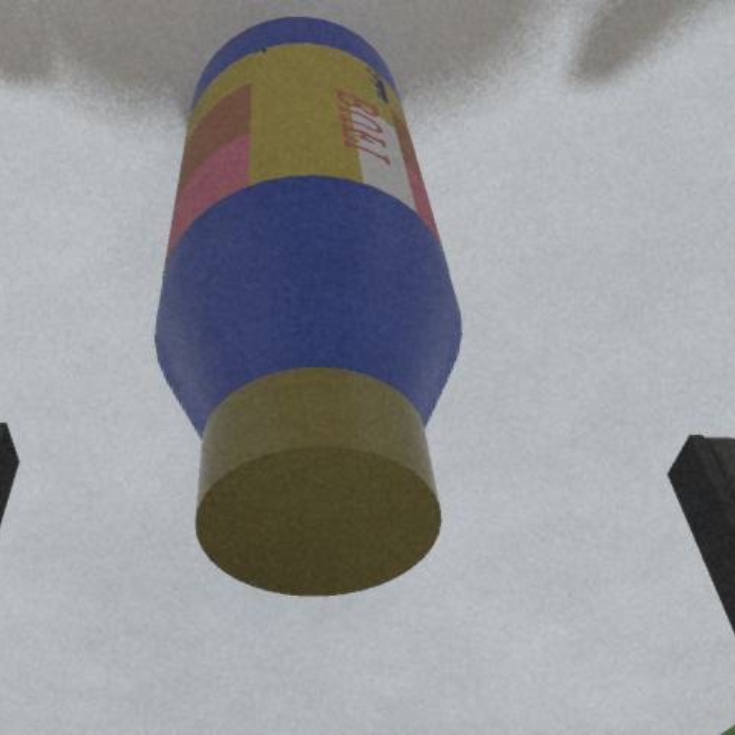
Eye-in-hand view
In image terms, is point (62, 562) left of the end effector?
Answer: yes
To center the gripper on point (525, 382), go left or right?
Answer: right
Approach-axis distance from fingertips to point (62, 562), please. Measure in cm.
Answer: 8.3 centimetres
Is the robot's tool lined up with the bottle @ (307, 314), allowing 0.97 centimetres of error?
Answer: no
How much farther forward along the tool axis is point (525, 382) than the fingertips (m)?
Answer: 0.090 metres
